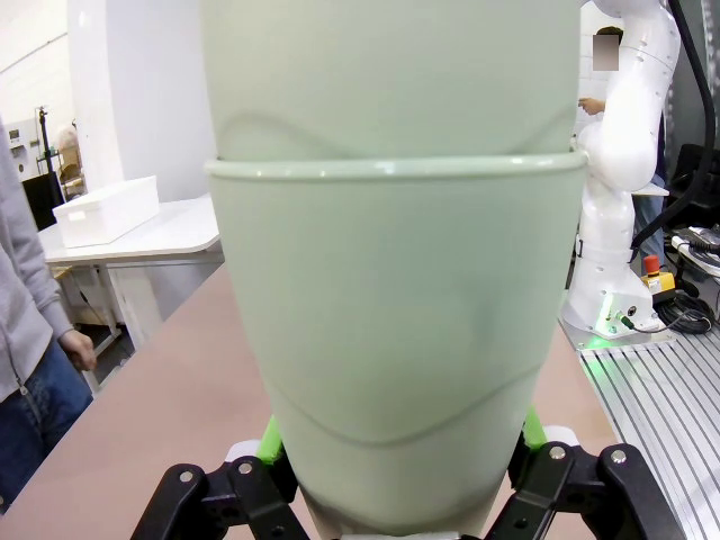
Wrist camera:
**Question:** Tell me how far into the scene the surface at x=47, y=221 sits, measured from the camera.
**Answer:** 71.0 inches

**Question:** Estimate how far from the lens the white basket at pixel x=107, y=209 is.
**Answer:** 43.4 inches

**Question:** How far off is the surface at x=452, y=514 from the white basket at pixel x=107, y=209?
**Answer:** 52.3 inches

